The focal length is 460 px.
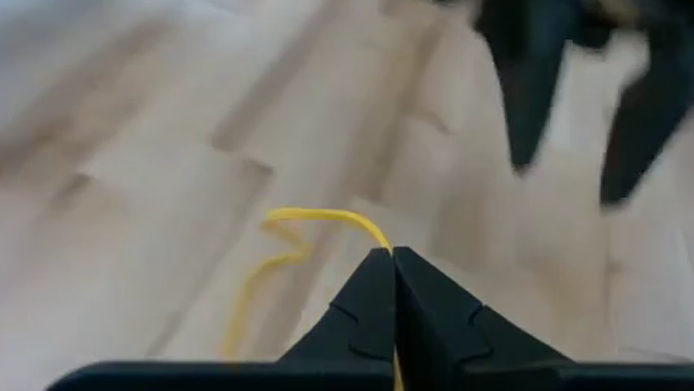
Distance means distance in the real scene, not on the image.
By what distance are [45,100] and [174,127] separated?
0.07 meters

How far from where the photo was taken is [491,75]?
1.060 ft

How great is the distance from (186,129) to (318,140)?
0.07 metres

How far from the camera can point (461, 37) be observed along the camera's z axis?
0.35m

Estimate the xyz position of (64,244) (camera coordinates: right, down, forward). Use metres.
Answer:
(-0.124, 0.022, 0.201)

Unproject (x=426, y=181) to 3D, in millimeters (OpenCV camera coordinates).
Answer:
(44, -8, 251)

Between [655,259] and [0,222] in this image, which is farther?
[655,259]

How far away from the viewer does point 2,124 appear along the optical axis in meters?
0.24

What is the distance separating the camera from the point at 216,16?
0.33 m

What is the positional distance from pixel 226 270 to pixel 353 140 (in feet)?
0.35

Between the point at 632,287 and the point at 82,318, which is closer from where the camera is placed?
the point at 82,318

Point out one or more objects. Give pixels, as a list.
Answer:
- yellow rubber band [319,215]

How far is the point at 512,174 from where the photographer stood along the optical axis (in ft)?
0.86

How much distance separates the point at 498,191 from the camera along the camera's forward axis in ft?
0.83

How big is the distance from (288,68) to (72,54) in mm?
135

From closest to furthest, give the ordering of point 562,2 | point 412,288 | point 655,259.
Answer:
point 412,288
point 562,2
point 655,259

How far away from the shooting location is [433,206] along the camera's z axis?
0.24 metres

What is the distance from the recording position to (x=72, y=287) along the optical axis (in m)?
0.19
